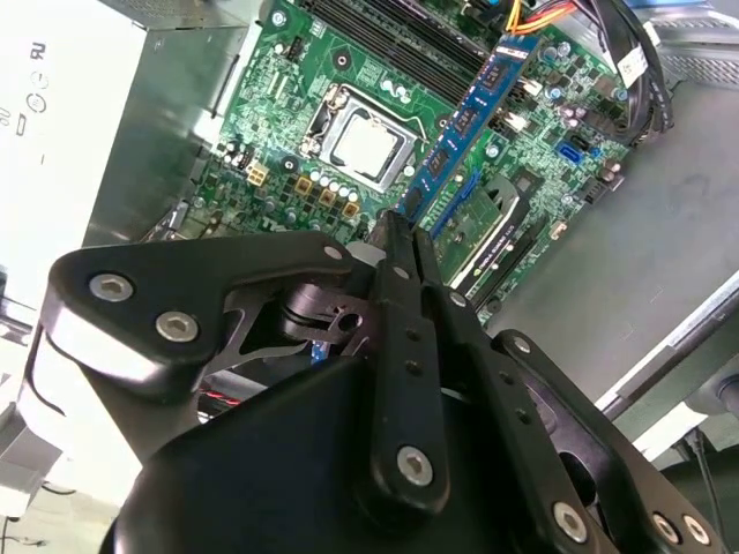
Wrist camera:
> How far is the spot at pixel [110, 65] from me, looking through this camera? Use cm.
Approx. 15.0 cm
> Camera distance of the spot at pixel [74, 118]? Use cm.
Approx. 15.8 cm
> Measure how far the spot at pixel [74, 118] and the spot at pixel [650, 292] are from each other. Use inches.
Approx. 10.7 in
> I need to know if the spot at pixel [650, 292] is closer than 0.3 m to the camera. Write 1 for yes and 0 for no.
1
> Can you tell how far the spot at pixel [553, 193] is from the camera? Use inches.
Approx. 12.6 in
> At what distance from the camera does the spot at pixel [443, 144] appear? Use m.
Approx. 0.174 m
